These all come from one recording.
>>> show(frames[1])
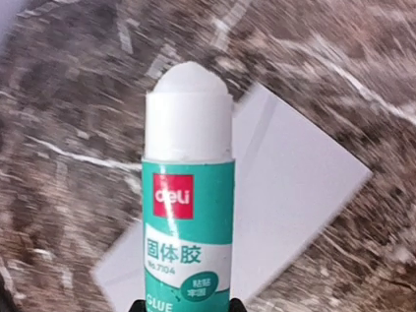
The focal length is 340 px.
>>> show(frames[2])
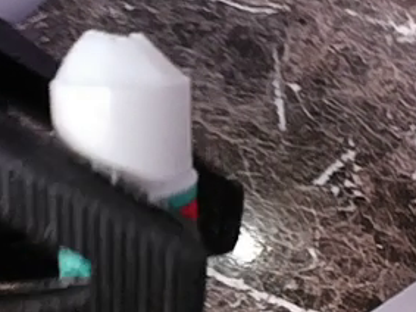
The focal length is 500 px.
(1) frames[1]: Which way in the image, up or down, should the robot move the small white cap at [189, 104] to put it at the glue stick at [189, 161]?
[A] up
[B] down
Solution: [B] down
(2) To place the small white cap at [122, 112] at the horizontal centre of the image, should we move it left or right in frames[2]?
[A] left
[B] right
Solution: [B] right
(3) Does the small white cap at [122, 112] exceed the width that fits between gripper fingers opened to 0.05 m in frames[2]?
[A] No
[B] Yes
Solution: [A] No
